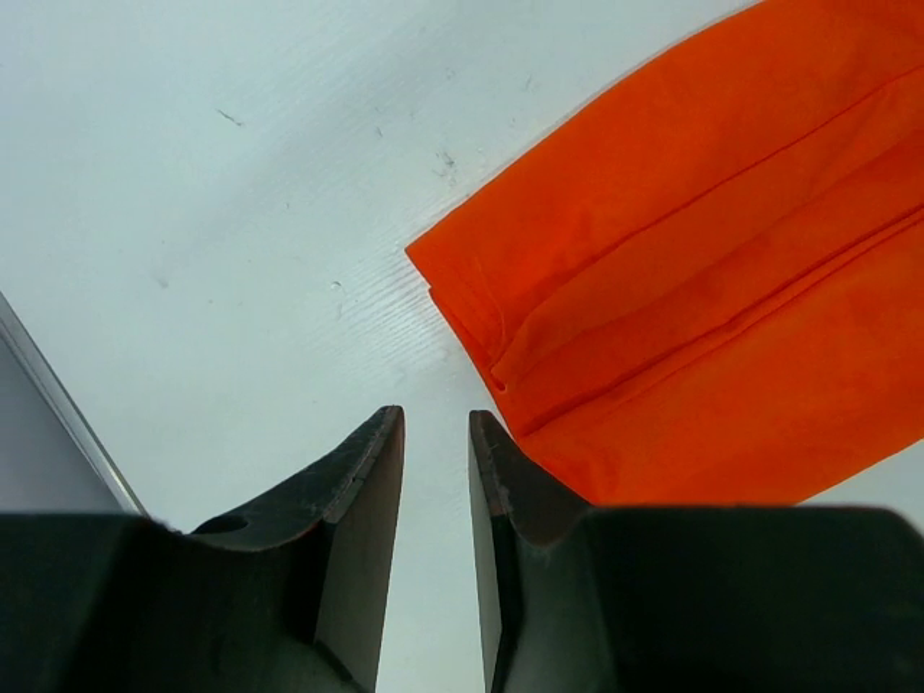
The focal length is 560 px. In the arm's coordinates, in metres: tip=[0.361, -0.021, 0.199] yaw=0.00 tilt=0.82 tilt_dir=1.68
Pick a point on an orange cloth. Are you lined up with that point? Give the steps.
Orange cloth: at (682, 295)
Going straight down, the gripper lands at: (487, 352)
Gap right in the image ~ 0.104 m
Gap up in the image ~ 0.032 m
Image right, in the arm's axes = (cos(yaw), sin(yaw)) = (cos(0.00), sin(0.00)) = (1.000, 0.000)
Image up, in the arm's axes = (-sin(yaw), cos(yaw)) = (0.000, 1.000)
Move = gap right * image right + gap up * image up = 0.104 * (1.000, 0.000) + 0.032 * (0.000, 1.000) = (0.104, 0.032) m
Goal = tip + move = (0.361, -0.021) + (0.104, 0.032) = (0.465, 0.011) m
Length of the move = sqrt(0.104**2 + 0.032**2) = 0.109 m
Lined up (within 0.02 m)? 0.109 >= 0.02, so no
